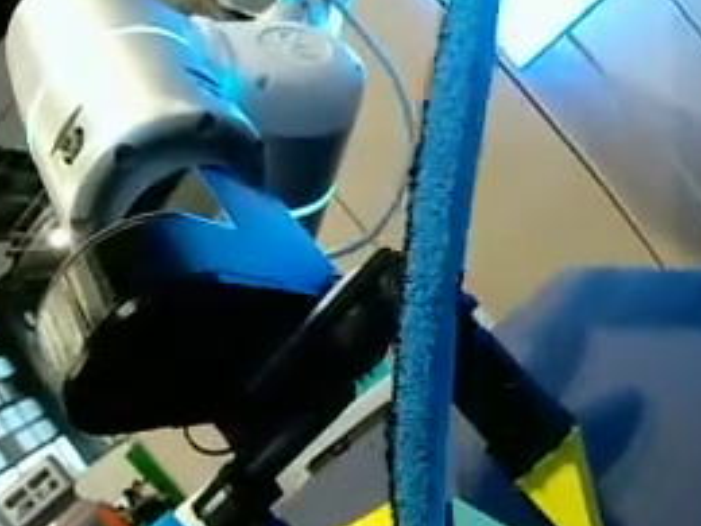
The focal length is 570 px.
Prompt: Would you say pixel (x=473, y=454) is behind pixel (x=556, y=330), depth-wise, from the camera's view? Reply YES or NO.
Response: NO

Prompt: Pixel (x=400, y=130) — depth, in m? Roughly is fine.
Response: 2.1 metres

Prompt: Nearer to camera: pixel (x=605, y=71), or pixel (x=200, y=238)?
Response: Pixel (x=200, y=238)

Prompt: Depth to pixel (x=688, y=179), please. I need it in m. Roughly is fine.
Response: 1.9 metres

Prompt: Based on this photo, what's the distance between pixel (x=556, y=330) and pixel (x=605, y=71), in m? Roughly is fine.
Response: 1.7 metres

